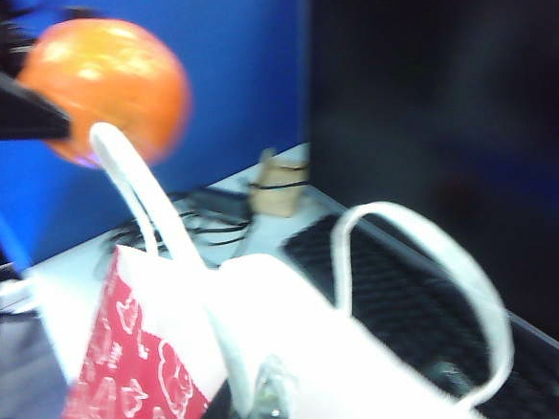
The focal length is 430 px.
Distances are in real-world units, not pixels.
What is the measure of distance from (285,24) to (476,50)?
1.569 feet

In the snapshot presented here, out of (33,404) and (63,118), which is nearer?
(63,118)

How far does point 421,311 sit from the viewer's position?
1.999ft

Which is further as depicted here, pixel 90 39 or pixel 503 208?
pixel 503 208

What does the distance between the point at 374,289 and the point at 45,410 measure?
1.086 metres

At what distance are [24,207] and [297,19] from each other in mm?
550

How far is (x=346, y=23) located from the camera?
453mm

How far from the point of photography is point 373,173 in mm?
535

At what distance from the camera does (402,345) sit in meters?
0.578

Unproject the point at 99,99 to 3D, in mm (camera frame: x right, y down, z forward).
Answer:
(-79, -48, 193)

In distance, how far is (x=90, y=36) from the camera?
0.203 meters

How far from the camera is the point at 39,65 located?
7.85 inches

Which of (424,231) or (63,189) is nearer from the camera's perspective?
(424,231)

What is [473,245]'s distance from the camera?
47.7 cm

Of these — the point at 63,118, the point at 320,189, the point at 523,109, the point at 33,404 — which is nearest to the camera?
the point at 63,118

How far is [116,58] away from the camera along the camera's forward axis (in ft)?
0.652

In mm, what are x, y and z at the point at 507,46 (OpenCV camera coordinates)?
(184, -131, 348)

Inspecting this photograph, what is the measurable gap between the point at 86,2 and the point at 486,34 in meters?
0.490

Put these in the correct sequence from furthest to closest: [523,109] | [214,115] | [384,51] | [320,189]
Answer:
[214,115], [320,189], [384,51], [523,109]

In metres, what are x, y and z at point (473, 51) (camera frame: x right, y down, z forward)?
(0.166, -0.136, 0.371)

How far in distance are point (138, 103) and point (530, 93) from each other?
31.3 centimetres

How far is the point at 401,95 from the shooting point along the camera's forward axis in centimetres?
44.7

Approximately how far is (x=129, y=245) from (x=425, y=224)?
500 mm
